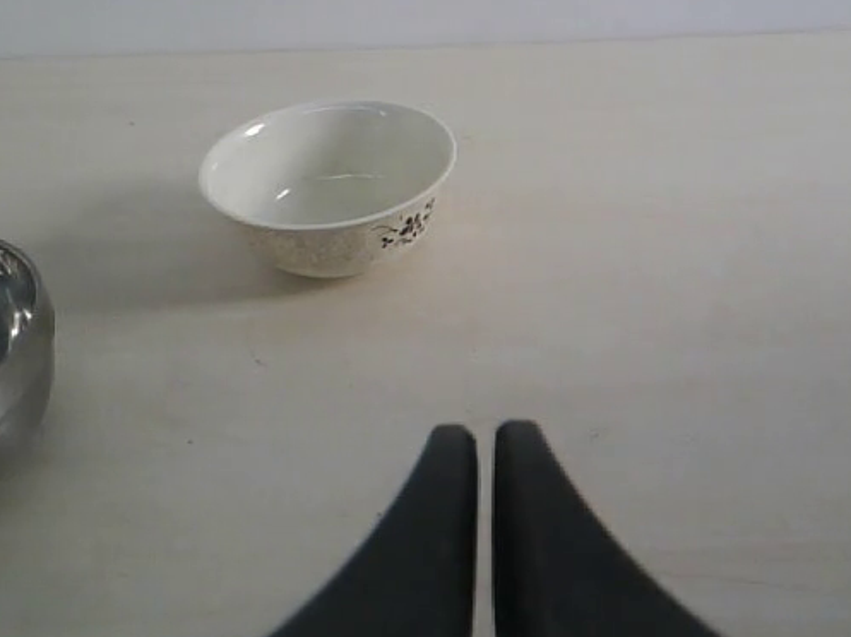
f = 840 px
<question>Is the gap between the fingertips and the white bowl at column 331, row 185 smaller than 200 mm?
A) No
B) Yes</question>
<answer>A)</answer>
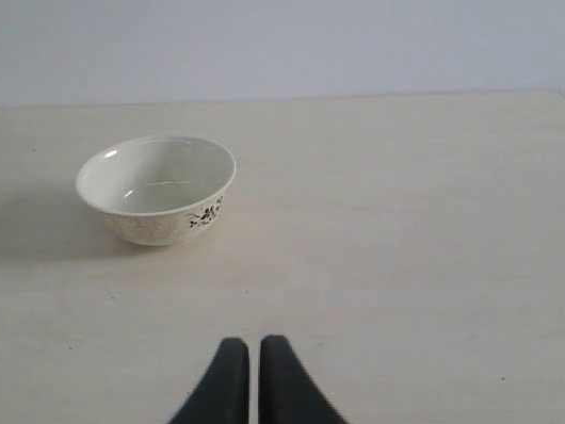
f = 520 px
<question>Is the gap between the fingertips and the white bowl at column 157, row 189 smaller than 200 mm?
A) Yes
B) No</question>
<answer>B)</answer>
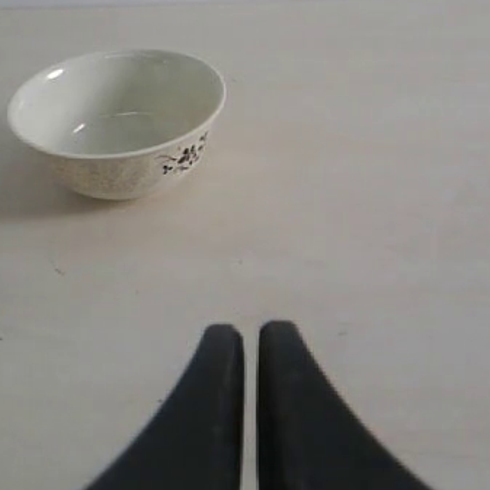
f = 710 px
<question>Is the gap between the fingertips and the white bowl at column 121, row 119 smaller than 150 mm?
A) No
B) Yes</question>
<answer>A)</answer>
